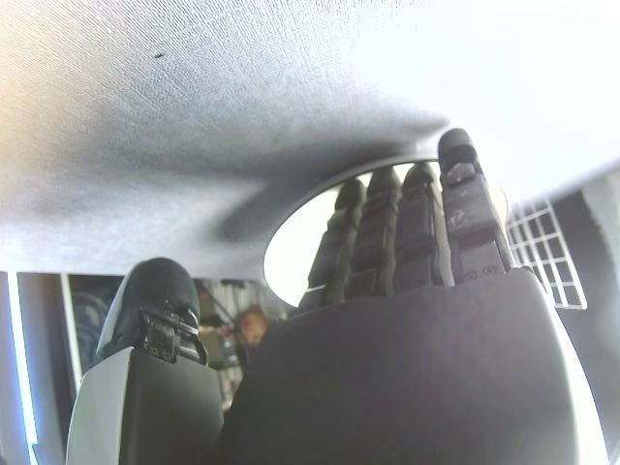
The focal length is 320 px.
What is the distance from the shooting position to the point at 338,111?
0.411 feet

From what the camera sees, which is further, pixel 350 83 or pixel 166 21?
pixel 350 83

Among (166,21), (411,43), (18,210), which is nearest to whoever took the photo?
(166,21)

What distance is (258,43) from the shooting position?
83 millimetres

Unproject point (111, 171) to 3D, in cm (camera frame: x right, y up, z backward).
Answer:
(-8.6, 3.0, -12.5)

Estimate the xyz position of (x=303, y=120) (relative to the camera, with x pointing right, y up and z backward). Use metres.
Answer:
(-0.011, 0.050, -0.125)

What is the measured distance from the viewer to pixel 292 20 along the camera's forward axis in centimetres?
7.8

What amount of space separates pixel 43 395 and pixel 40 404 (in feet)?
0.04

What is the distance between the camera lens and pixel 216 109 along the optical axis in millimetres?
105

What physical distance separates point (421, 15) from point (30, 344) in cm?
57.9

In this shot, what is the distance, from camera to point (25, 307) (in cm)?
42.7

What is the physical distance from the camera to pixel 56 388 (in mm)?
437

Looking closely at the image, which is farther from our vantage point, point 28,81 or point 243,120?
point 243,120

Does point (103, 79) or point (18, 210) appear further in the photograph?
point (18, 210)

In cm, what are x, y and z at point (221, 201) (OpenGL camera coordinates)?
(-6.4, 2.7, -18.5)

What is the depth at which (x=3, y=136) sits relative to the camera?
90 mm

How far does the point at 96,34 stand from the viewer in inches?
2.66

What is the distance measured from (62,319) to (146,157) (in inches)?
19.98

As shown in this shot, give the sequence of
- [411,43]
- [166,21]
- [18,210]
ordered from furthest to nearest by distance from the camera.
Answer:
[18,210]
[411,43]
[166,21]

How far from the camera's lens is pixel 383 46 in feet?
0.32

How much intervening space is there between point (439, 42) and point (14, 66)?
0.11m

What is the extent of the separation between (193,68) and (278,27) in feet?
0.08

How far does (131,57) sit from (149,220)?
126 mm
